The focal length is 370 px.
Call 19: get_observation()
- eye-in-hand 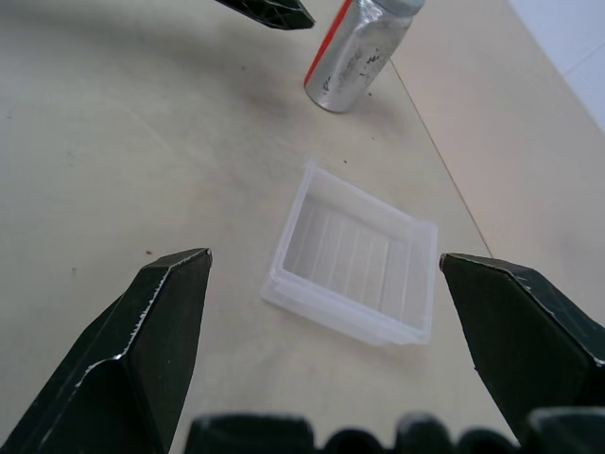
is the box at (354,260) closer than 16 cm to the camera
nope

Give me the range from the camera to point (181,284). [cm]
8 cm

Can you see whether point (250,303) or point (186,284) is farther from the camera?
point (250,303)

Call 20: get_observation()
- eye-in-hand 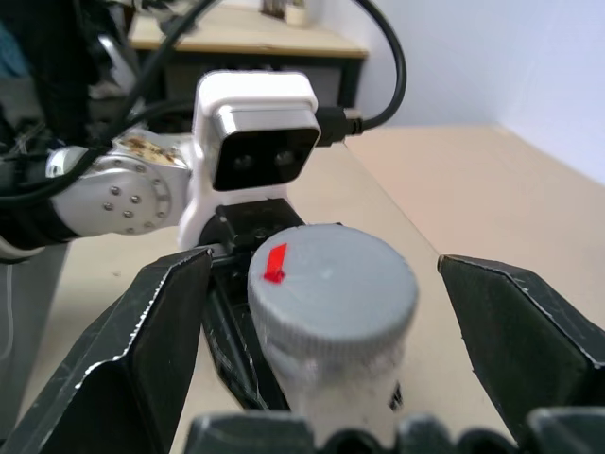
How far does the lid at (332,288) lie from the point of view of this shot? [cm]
10 cm

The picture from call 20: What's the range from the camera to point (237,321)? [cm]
14 cm

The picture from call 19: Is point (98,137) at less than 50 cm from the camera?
yep

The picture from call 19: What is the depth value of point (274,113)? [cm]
32 cm

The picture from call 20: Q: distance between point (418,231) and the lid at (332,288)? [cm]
40 cm

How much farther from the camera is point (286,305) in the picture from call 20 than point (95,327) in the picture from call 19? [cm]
3 cm

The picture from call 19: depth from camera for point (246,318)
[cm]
22 cm

